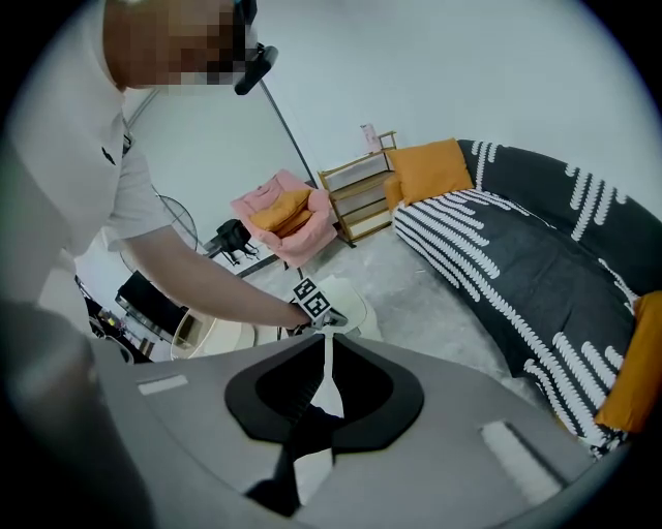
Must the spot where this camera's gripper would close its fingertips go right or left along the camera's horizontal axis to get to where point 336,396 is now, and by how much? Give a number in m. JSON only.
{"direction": "right", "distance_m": 0.037}

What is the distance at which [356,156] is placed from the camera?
1313mm

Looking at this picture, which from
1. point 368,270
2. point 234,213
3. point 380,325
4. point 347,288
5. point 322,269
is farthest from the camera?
point 234,213

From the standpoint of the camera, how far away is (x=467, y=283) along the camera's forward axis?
523 mm

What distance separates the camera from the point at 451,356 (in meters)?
0.561

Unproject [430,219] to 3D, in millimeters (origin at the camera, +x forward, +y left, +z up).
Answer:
(721, -519, 214)

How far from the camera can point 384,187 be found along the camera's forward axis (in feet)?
3.179

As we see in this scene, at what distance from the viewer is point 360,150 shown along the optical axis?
1.290 metres

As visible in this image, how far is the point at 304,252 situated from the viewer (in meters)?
1.146

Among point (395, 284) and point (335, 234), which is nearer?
point (395, 284)

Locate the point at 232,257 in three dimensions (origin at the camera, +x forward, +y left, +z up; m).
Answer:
(1.723, 1.192, 0.036)

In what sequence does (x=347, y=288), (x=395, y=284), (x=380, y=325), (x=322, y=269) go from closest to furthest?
(x=347, y=288) → (x=380, y=325) → (x=395, y=284) → (x=322, y=269)

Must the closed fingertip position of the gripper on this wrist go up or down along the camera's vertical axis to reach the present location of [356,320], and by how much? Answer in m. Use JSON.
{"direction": "down", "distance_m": 0.148}

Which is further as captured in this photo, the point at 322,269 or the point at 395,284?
the point at 322,269

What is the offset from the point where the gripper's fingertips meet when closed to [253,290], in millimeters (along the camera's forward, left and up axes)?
(216, 162, -13)

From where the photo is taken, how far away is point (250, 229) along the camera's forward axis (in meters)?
1.136

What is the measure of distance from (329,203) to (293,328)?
1.026 m

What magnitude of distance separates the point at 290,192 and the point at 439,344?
147.4cm

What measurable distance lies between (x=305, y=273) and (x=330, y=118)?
1.443 m

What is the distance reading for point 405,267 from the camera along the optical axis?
104.2 centimetres

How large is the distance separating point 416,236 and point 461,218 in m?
0.264

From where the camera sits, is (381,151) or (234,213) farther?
(234,213)

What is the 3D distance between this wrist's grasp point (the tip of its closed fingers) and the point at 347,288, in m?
0.526

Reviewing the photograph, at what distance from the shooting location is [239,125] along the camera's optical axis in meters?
1.120

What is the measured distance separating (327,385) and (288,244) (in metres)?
0.891

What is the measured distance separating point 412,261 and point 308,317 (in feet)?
3.048

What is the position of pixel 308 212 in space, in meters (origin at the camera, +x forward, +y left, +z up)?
(1.237, 0.178, 0.394)
